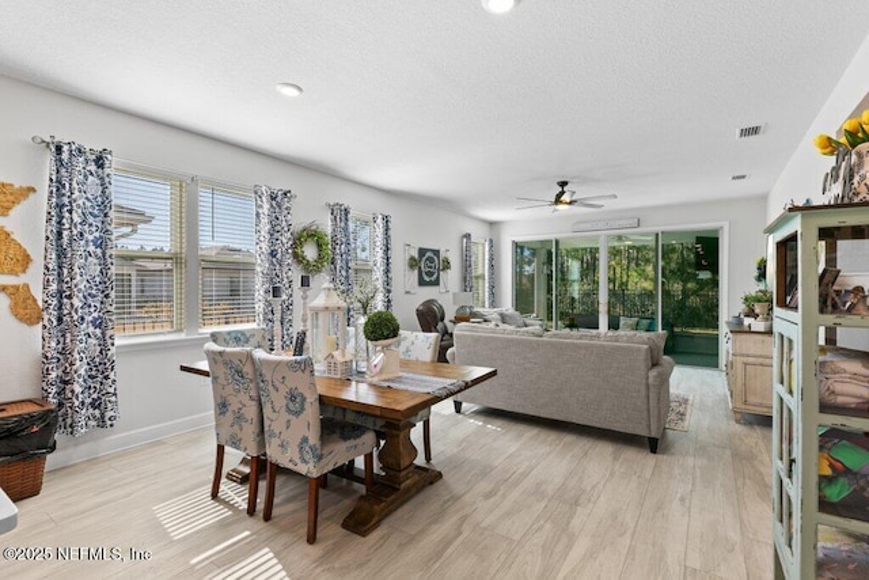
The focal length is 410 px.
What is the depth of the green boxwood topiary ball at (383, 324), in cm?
249.8
